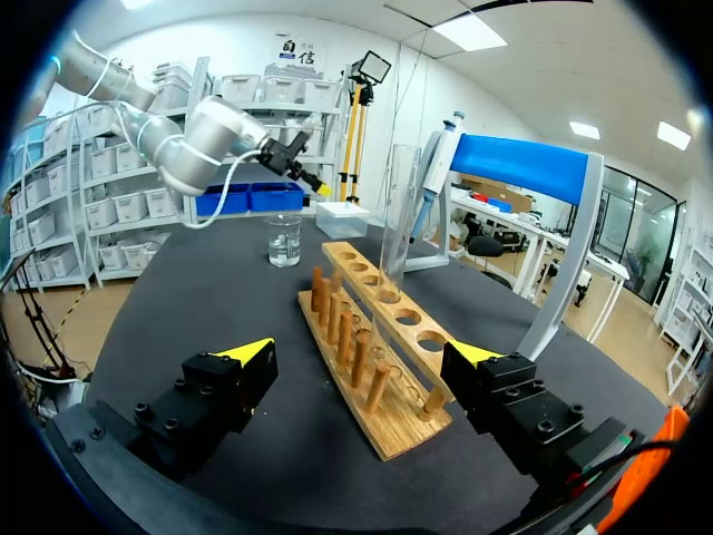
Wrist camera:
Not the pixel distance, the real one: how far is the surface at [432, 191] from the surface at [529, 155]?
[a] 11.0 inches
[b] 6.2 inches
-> b
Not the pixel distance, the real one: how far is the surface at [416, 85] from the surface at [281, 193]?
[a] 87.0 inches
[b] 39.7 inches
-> a
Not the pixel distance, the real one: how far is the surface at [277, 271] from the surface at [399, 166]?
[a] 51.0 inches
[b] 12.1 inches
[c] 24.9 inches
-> b
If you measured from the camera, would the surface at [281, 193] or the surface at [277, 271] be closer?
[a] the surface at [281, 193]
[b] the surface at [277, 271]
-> b
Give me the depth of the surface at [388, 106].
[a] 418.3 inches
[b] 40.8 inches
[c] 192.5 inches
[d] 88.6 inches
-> d
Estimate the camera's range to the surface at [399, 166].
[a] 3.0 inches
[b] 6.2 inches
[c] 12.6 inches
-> b
